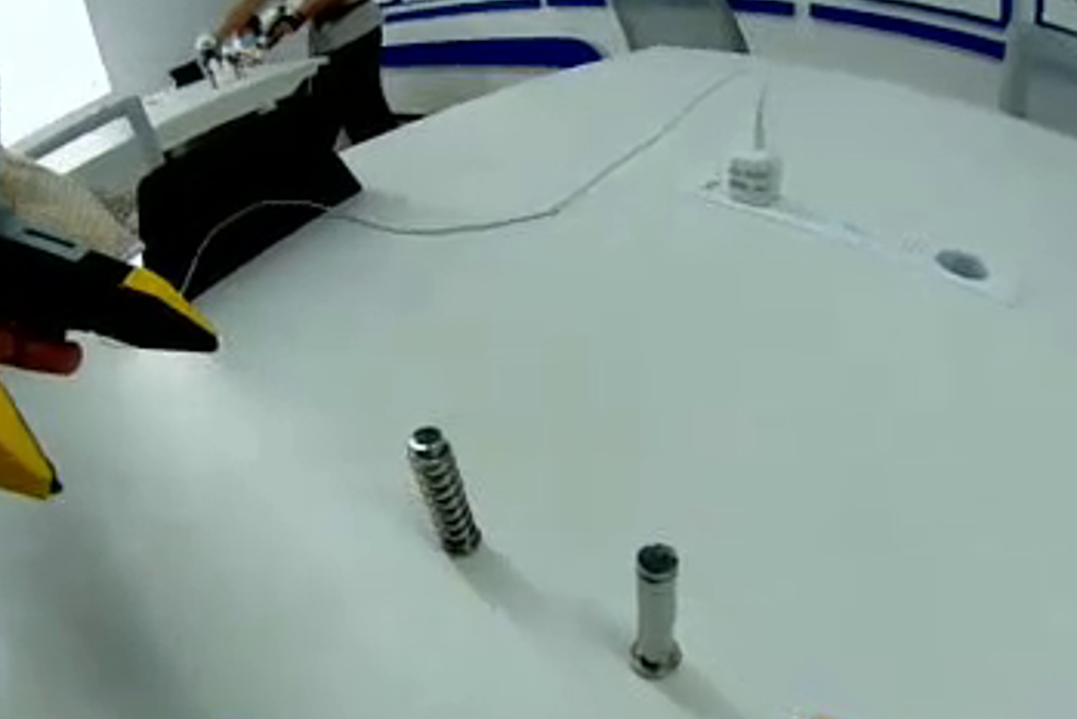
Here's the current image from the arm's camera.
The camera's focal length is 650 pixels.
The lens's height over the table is 8 inches.
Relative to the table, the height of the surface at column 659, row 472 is 0 inches.
